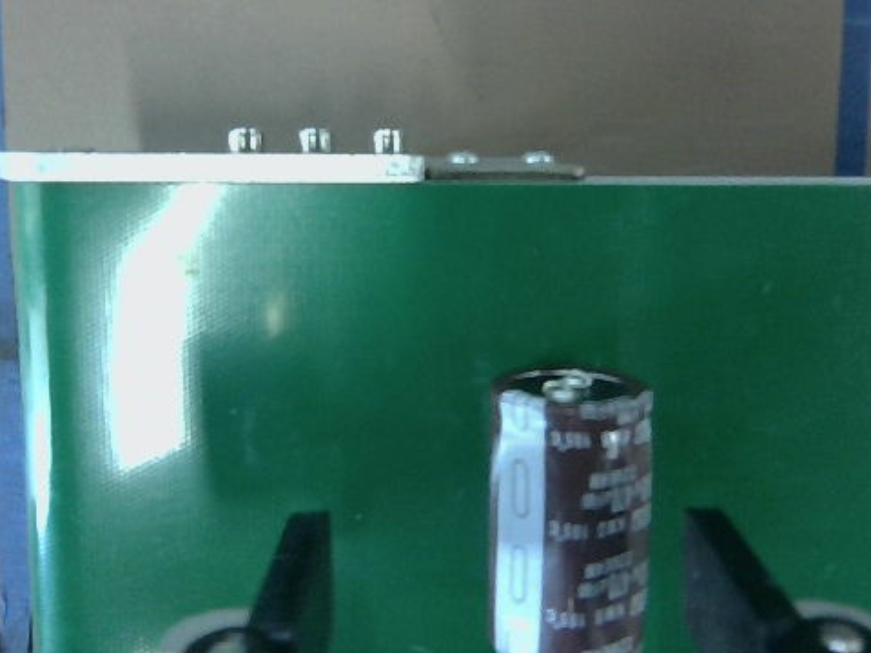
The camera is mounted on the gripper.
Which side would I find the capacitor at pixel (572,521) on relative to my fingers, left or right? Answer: That's right.
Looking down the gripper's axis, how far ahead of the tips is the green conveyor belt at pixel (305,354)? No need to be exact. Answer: Approx. 1 centimetre.
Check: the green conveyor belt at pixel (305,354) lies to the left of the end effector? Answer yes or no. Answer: Yes.
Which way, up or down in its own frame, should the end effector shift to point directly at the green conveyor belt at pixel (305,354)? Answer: It's up in the gripper's frame.
